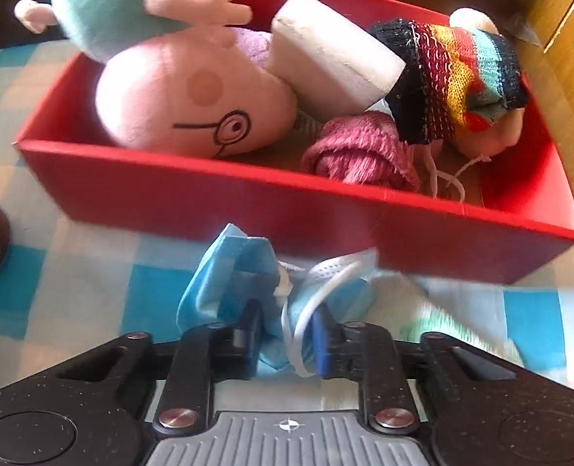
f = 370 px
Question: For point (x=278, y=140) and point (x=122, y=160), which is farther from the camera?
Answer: Probably point (x=278, y=140).

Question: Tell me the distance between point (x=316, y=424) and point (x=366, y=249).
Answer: roughly 12.0 cm

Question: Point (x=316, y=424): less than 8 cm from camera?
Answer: Yes.

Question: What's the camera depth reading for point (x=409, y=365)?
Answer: 9.2 cm or so.

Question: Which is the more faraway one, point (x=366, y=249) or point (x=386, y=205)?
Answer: Point (x=366, y=249) is deeper.

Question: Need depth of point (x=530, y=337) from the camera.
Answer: Estimated at 18.9 cm.

